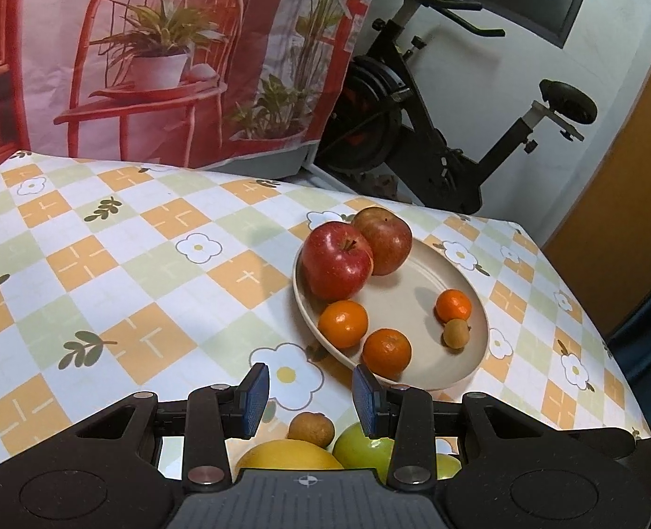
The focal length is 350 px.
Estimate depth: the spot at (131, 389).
~19.9 centimeters
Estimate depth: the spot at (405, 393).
~10.6 centimeters
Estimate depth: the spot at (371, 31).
~112.4 centimeters
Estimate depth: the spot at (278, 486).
~5.4 centimeters
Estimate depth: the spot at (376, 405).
~10.6 centimeters
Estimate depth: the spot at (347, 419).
~23.6 centimeters
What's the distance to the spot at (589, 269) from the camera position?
~71.6 centimeters
